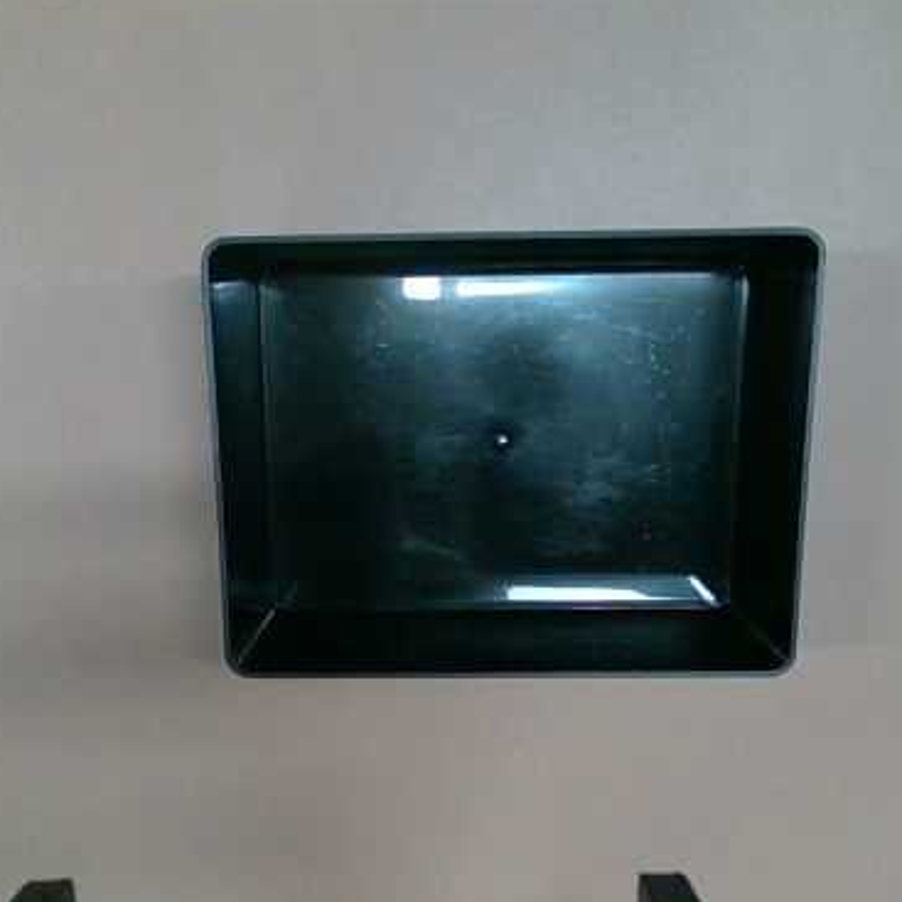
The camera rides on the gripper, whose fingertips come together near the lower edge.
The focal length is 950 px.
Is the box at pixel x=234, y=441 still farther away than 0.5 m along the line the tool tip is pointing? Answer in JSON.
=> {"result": false}
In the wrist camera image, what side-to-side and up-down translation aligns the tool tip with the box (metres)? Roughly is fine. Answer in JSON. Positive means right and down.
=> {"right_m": -0.09, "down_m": -0.07}
